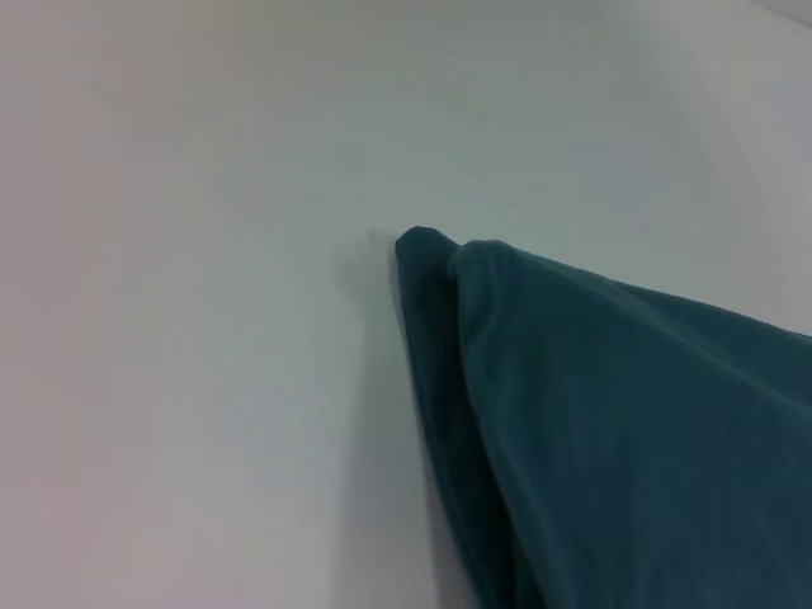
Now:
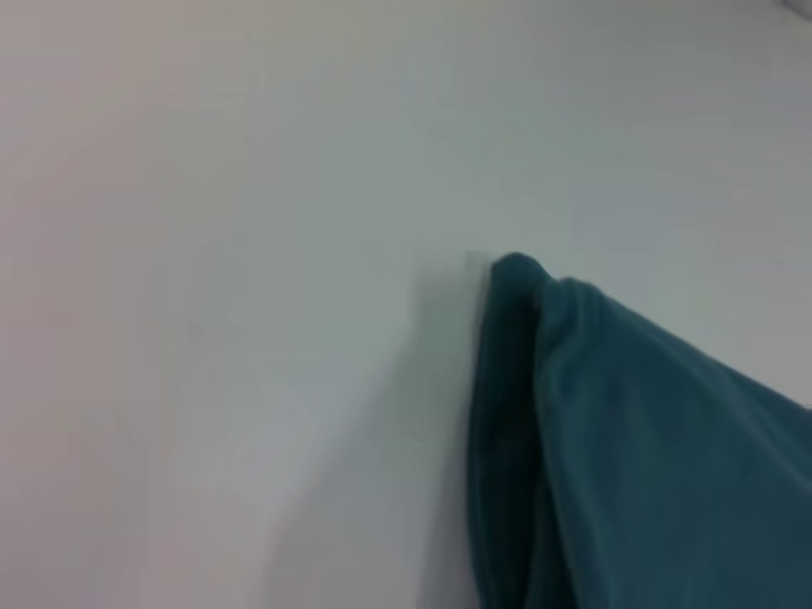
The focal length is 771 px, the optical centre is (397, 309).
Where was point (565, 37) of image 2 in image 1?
out of view
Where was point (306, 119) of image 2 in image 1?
out of view
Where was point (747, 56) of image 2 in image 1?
out of view
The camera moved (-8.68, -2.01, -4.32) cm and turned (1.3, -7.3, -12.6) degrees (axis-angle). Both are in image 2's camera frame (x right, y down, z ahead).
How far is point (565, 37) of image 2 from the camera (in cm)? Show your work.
Same point in image 1: out of view, so can't triangulate
Estimated depth ≈ 53.4 cm
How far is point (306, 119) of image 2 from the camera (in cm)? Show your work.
Same point in image 1: out of view, so can't triangulate
Estimated depth ≈ 34.7 cm
